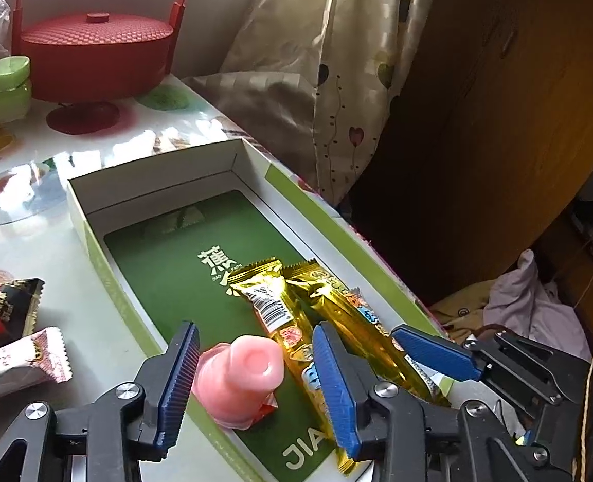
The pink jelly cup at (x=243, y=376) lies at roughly 121mm from the camera.
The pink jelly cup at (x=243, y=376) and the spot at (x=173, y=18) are 453mm apart.
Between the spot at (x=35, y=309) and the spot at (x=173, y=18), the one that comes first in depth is the spot at (x=35, y=309).
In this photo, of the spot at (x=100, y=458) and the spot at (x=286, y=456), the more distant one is the spot at (x=286, y=456).
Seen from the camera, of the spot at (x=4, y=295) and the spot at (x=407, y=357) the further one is the spot at (x=407, y=357).
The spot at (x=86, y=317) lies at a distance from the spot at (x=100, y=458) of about 123mm.
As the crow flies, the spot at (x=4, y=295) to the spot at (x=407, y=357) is 222mm.
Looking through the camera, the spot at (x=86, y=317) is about 142mm away.
